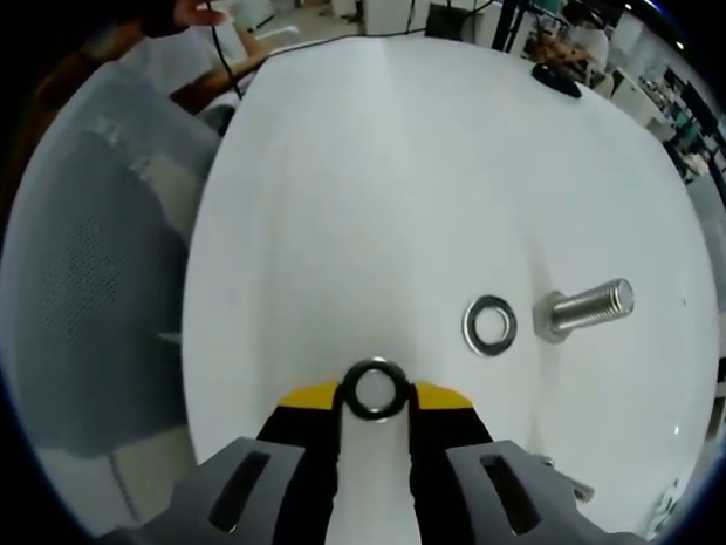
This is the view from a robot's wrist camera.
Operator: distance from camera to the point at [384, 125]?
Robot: 17.8 centimetres
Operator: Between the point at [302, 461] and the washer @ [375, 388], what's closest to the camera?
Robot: The point at [302, 461]
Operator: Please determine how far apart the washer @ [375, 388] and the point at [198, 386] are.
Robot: 11.4 centimetres
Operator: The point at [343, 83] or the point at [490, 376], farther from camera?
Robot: The point at [343, 83]
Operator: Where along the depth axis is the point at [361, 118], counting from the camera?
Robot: 18.2 centimetres
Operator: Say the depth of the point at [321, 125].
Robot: 18.2 centimetres
